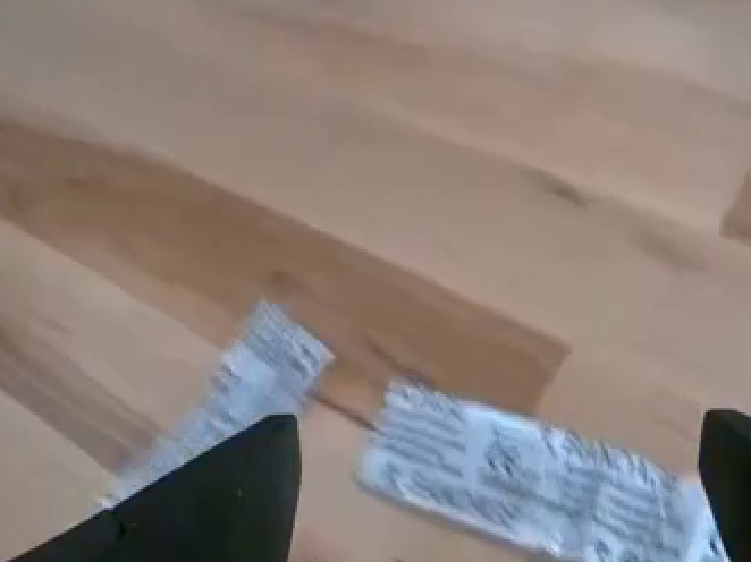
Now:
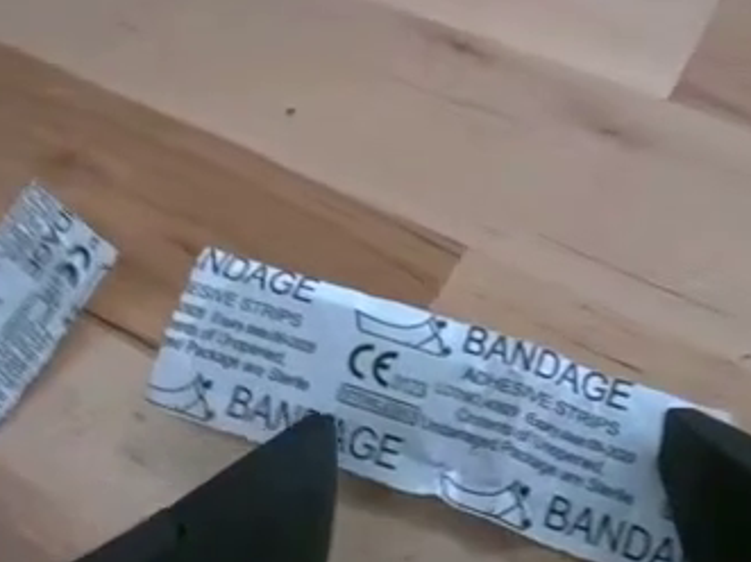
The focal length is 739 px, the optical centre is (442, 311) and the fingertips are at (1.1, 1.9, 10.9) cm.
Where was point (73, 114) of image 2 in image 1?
[281, 243]
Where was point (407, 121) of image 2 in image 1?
[525, 260]
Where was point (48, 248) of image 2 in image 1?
[283, 349]
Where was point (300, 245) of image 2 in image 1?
[454, 345]
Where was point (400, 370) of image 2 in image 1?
[521, 464]
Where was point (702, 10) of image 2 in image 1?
[744, 162]
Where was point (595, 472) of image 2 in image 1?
[654, 536]
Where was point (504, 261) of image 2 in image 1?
[600, 356]
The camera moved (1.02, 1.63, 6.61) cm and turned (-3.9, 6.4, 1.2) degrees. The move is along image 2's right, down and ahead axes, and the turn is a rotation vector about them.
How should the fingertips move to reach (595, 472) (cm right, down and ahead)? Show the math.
Same point in image 1: (654, 536)
Lens distortion: too large to triangulate
Depth ≈ 10.9 cm
Right of the camera = (x - centre x) · depth / focal length = (595 - 442) · 10.9 / 739 = 2.3 cm
Down from the camera = (y - centre y) · depth / focal length = (472 - 311) · 10.9 / 739 = 2.4 cm
From the fingertips = (right, down, depth) - fingertips = (2.3, 2.4, 10.9) - (1.1, 1.9, 10.9) = (1.2, 0.5, 0.0) cm
If I closed now, would that point be between the fingertips? yes
